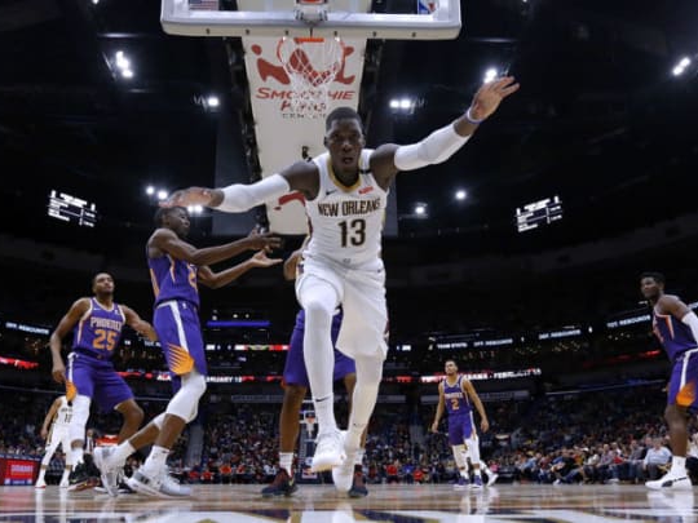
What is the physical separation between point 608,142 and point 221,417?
71.4 feet

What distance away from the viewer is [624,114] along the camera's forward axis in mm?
17781

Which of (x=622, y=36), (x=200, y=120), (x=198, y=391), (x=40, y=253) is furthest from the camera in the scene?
(x=40, y=253)

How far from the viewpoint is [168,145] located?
20982 mm

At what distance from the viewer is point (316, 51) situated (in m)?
7.89

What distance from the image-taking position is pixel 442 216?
2696cm

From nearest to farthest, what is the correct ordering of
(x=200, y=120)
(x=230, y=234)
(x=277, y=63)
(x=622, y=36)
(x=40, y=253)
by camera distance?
(x=277, y=63), (x=230, y=234), (x=622, y=36), (x=200, y=120), (x=40, y=253)

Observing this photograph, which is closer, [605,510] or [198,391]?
[605,510]

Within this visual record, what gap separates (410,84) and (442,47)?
143cm

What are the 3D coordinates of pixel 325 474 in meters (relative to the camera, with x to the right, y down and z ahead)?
(-0.88, 7.81, 23.14)

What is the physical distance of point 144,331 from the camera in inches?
232

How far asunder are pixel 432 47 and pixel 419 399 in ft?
70.7

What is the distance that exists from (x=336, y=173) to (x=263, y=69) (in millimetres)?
5377

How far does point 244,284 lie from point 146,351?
6.64 meters

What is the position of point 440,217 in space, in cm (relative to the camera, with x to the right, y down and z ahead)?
(387, -187, 2709)

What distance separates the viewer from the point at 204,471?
23060 millimetres

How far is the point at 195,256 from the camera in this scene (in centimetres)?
460

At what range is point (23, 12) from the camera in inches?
536

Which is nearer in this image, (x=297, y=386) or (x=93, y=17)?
(x=297, y=386)

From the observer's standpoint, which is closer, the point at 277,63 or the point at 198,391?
the point at 198,391

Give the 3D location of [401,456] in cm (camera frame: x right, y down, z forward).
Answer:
(221, 829, 2697)

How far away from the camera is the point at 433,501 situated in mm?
3725

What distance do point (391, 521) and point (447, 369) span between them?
8.81m
